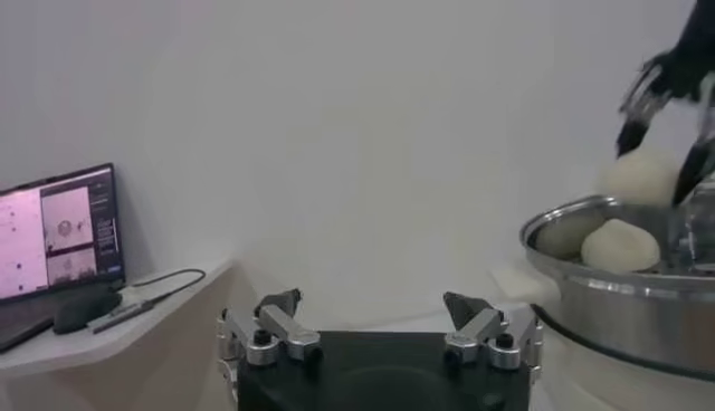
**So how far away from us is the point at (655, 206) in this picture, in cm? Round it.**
37 cm

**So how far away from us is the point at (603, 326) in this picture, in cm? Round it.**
29 cm

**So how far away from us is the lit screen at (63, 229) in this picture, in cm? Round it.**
78 cm

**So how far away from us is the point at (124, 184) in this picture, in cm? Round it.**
79 cm

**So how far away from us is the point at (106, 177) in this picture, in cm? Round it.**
78 cm

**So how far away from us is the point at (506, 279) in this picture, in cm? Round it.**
37 cm

